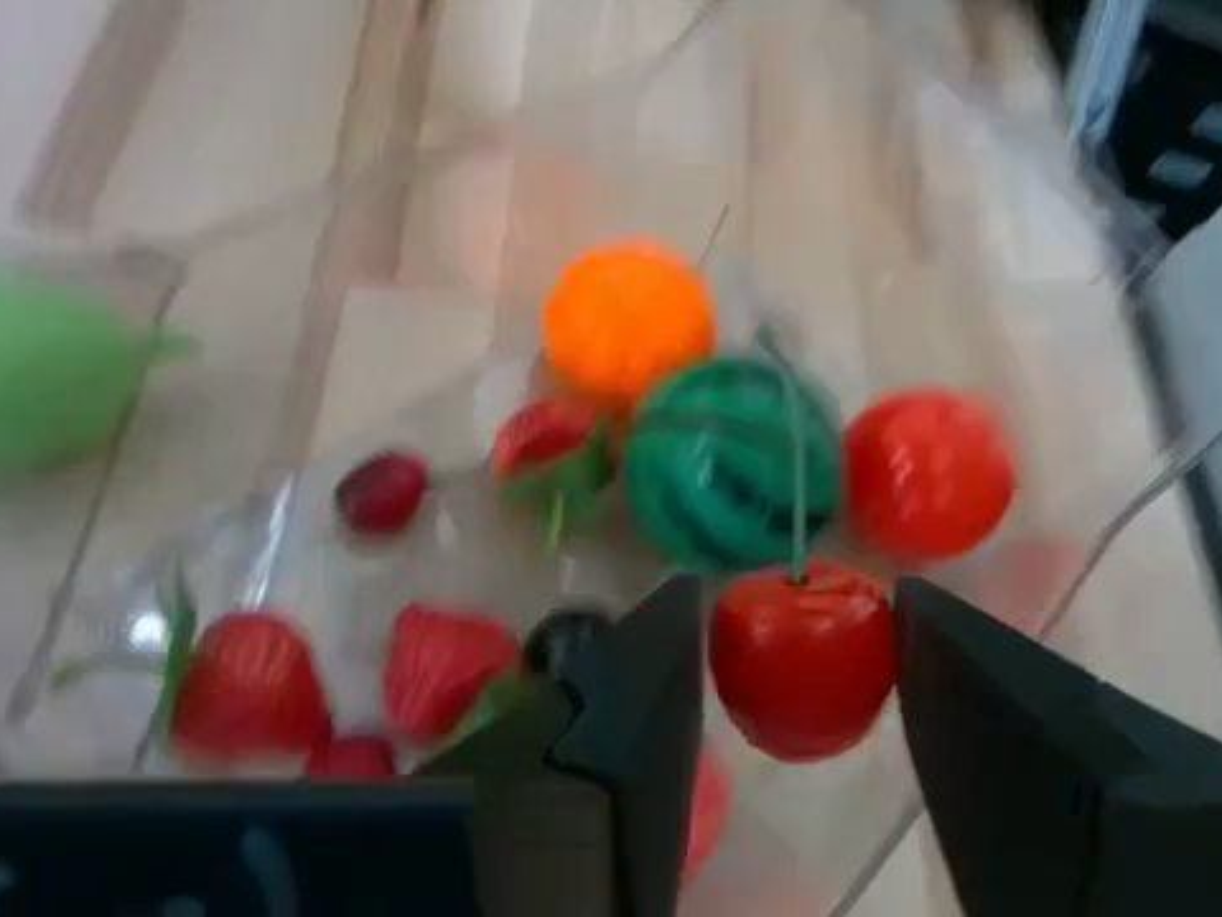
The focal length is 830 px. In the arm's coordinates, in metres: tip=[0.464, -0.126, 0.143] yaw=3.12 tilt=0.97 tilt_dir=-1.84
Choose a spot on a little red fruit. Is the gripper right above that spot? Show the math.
Little red fruit: pixel (800, 666)
Where the gripper would land: (800, 611)
Gap right in the picture ≈ -0.003 m
Gap up in the picture ≈ -0.010 m
Picture right, in the arm's axes = (cos(yaw), sin(yaw)) = (cos(3.12), sin(3.12)) = (-1.000, 0.022)
Picture up, in the arm's axes = (-sin(yaw), cos(yaw)) = (-0.022, -1.000)
Move = gap right * picture right + gap up * picture up = -0.003 * (-1.000, 0.022) + (-0.010) * (-0.022, -1.000) = (0.003, 0.010) m
New position = tip + move = (0.464, -0.126) + (0.003, 0.010) = (0.467, -0.116) m
Distance to move = sqrt(0.003^2 + 0.010^2) = 0.010 m
Lined up (within 0.02 m)? 0.010 < 0.02, so yes
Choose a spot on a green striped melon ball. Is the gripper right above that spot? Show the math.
Green striped melon ball: pixel (724, 459)
Where the gripper would land: (800, 611)
Gap right in the picture ≈ 0.012 m (as if seen from straight overhead; perspective puts the point's pixel left of the landing spot)
Gap up in the picture ≈ 0.065 m
Picture right, in the arm's axes = (cos(yaw), sin(yaw)) = (cos(3.12), sin(3.12)) = (-1.000, 0.022)
Picture up, in the arm's axes = (-sin(yaw), cos(yaw)) = (-0.022, -1.000)
Move = gap right * picture right + gap up * picture up = 0.012 * (-1.000, 0.022) + 0.065 * (-0.022, -1.000) = (-0.013, -0.065) m
New position = tip + move = (0.464, -0.126) + (-0.013, -0.065) = (0.451, -0.191) m
Distance to move = sqrt((-0.013)^2 + (-0.065)^2) = 0.066 m
Lined up (within 0.02 m)? 0.066 >= 0.02, so no
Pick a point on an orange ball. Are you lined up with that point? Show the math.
Orange ball: pixel (630, 317)
Where the gripper would land: (800, 611)
Gap right in the picture ≈ -0.012 m
Gap up in the picture ≈ 0.118 m
Picture right, in the arm's axes = (cos(yaw), sin(yaw)) = (cos(3.12), sin(3.12)) = (-1.000, 0.022)
Picture up, in the arm's axes = (-sin(yaw), cos(yaw)) = (-0.022, -1.000)
Move = gap right * picture right + gap up * picture up = -0.012 * (-1.000, 0.022) + 0.118 * (-0.022, -1.000) = (0.009, -0.118) m
New position = tip + move = (0.464, -0.126) + (0.009, -0.118) = (0.473, -0.244) m
Distance to move = sqrt(0.009^2 + (-0.118)^2) = 0.118 m
Lined up (within 0.02 m)? 0.118 >= 0.02, so no
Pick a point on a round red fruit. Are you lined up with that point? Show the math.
Round red fruit: pixel (927, 472)
Where the gripper would land: (800, 611)
Gap right in the picture ≈ 0.077 m
Gap up in the picture ≈ 0.084 m
Picture right, in the arm's axes = (cos(yaw), sin(yaw)) = (cos(3.12), sin(3.12)) = (-1.000, 0.022)
Picture up, in the arm's axes = (-sin(yaw), cos(yaw)) = (-0.022, -1.000)
Move = gap right * picture right + gap up * picture up = 0.077 * (-1.000, 0.022) + 0.084 * (-0.022, -1.000) = (-0.079, -0.082) m
New position = tip + move = (0.464, -0.126) + (-0.079, -0.082) = (0.385, -0.208) m
Distance to move = sqrt((-0.079)^2 + (-0.082)^2) = 0.114 m
Lined up (within 0.02 m)? 0.114 >= 0.02, so no
